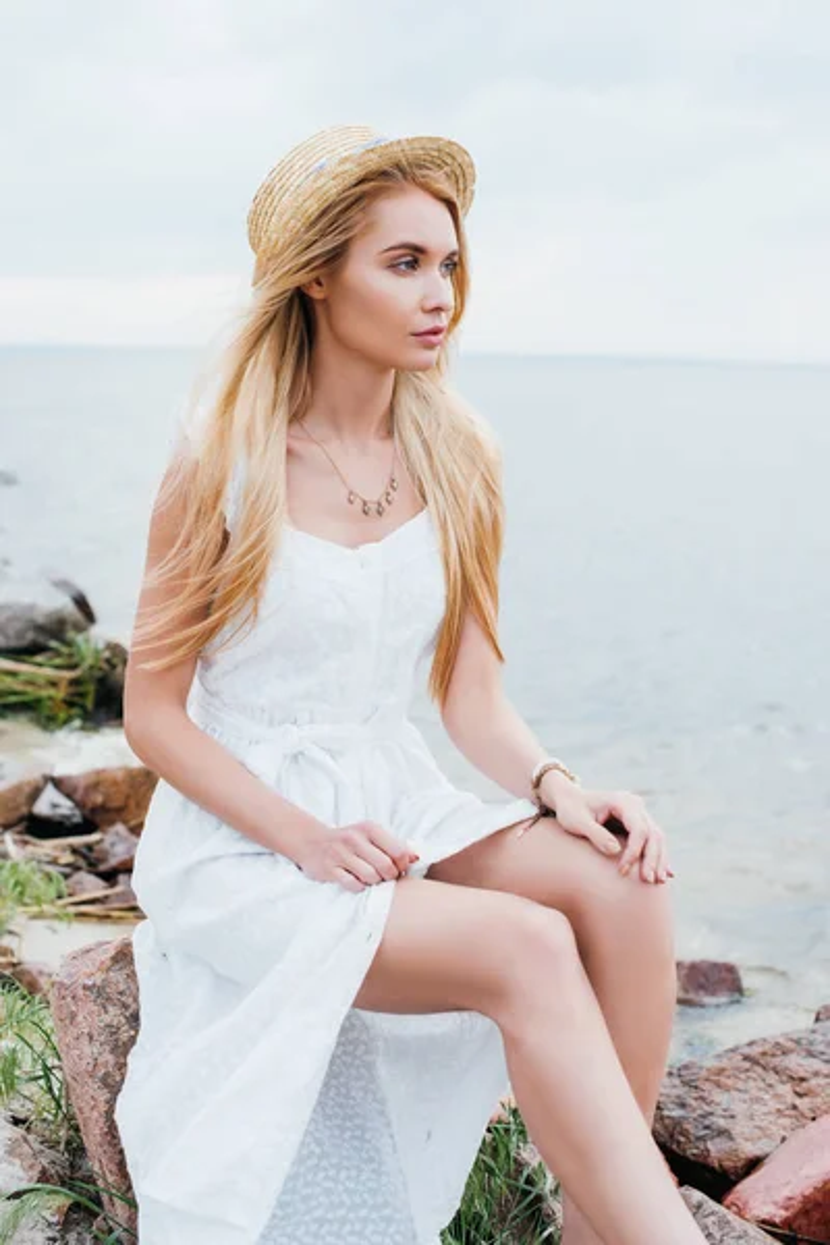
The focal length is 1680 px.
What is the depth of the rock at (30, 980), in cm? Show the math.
Endpoints: (3, 970), (50, 983)
True span ≈ 13.5 cm
Span in the image = sqrt((50 - 3)^2 + (983 - 970)^2) = 49 px
Distance from the camera = focal length * true span / span in the image = 1680 * 13.5 / 49 = 462.9 cm
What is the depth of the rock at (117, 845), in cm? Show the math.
Endpoints: (114, 823), (114, 874)
True span ≈ 17.9 cm
Span in the image = 874 - 823 = 51 px
Distance from the camera = focal length * true span / span in the image = 1680 * 17.9 / 51 = 589.6 cm
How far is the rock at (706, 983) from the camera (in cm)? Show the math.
Endpoints: (677, 983), (742, 983)
True span ≈ 23.1 cm
Span in the image = 742 - 677 = 65 px
Distance from the camera = focal length * true span / span in the image = 1680 * 23.1 / 65 = 597.0 cm
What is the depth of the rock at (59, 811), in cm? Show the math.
Endpoints: (26, 824), (85, 824)
True span ≈ 21.8 cm
Span in the image = 85 - 26 = 59 px
Distance from the camera = focal length * true span / span in the image = 1680 * 21.8 / 59 = 620.7 cm
